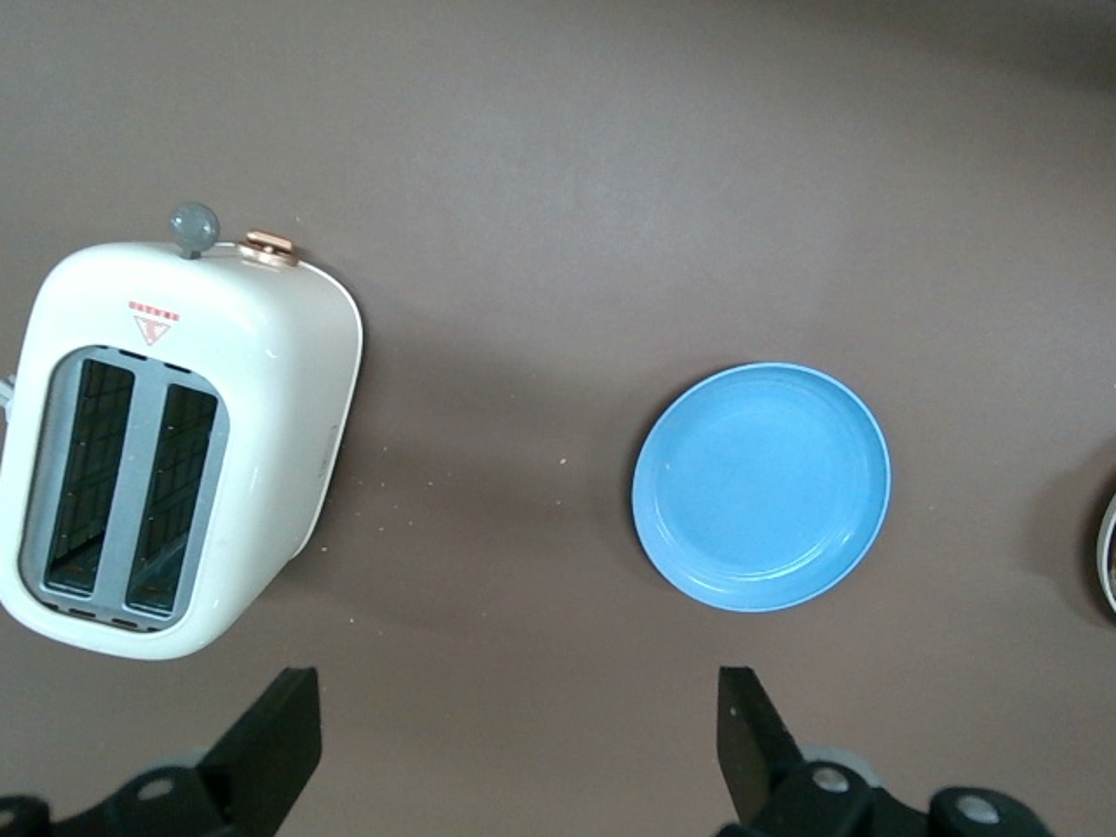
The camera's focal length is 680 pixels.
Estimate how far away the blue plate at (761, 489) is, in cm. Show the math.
True size: about 19.7 cm
Opposite edges: (633, 487), (890, 487)
Size in the image = 890 - 633 = 257 px
Depth = focal length * true size / size in the image = 680 * 19.7 / 257 = 52.1 cm
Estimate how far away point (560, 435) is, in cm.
51.9
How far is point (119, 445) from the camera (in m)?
0.39
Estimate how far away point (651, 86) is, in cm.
46.9
